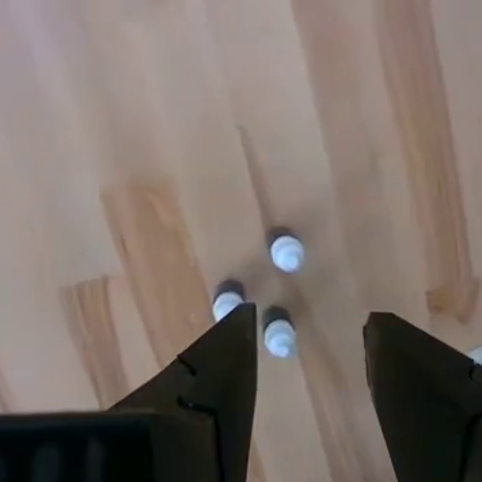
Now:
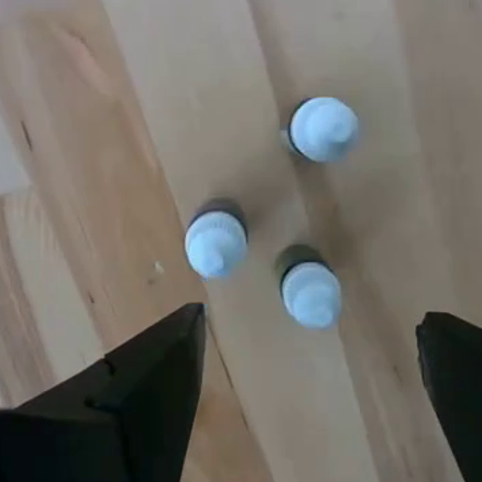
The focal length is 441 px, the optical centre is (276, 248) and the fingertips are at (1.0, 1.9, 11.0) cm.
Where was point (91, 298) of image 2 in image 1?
[152, 334]
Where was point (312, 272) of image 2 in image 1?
[281, 325]
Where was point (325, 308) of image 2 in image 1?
[285, 347]
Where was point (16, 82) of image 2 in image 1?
[122, 217]
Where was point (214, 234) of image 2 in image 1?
[228, 303]
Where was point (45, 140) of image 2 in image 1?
[134, 248]
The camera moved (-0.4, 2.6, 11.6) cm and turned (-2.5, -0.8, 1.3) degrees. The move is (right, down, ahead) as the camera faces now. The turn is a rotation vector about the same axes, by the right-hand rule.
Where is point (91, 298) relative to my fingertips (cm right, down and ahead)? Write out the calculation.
Same point in image 1: (152, 334)
Lens distortion: small
Corrected for the turn = (152, 334) rotated by (2.5, 0.8, -1.3) degrees = (161, 317)
Shift in x = 161 - 91 = 70 px
Pixels from centre = 161 - 276 = -115 px
Depth = (focal length · move right - pixels from centre · move ahead) / shift = (441 · (-0.4) - (-115) · 11.6) / 70 = (-176.4 - (-1334)) / 70 = 1157.6 / 70 = 16.5 cm
Right of the camera = (x - centre x) · depth / focal length = (91 - 276) · 16.5 / 441 = -6.9 cm
Down from the camera = (y - centre y) · depth / focal length = (298 - 248) · 16.5 / 441 = 1.9 cm
From the fingertips = (right, down, depth) - fingertips = (-6.9, 1.9, 16.5) - (1.0, 1.9, 11.0) = (-7.9, 0.0, 5.5) cm
Between the fingers? no
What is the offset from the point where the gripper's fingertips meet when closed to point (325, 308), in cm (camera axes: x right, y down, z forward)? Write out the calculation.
Same point in image 1: (285, 347)
Lens distortion: small
Corrected for the turn = (285, 347) rotated by (2.5, 0.8, -1.3) degrees = (293, 327)
Shift in x = 293 - 325 = -32 px
Pixels from centre = 293 - 276 = 17 px
Depth = (focal length · move right - pixels from centre · move ahead) / shift = (441 · (-0.4) - 17 · 11.6) / (-32) = (-176.4 - 197.2) / (-32) = -373.6 / (-32) = 11.7 cm
Right of the camera = (x - centre x) · depth / focal length = (325 - 276) · 11.7 / 441 = 1.3 cm
Down from the camera = (y - centre y) · depth / focal length = (308 - 248) · 11.7 / 441 = 1.6 cm
From the fingertips = (right, down, depth) - fingertips = (1.3, 1.6, 11.7) - (1.0, 1.9, 11.0) = (0.3, -0.3, 0.7) cm
Between the fingers? maybe
